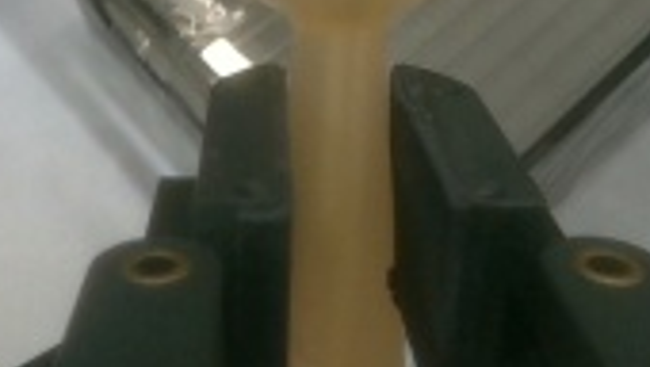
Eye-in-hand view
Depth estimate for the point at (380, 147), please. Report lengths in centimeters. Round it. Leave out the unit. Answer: 9
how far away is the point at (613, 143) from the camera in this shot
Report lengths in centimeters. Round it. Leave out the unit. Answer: 23
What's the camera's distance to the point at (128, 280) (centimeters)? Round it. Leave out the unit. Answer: 7
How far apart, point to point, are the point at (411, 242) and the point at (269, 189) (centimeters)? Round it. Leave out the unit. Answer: 2
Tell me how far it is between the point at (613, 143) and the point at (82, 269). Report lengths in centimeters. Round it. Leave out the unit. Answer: 15
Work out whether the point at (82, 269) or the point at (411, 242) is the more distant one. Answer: point at (82, 269)
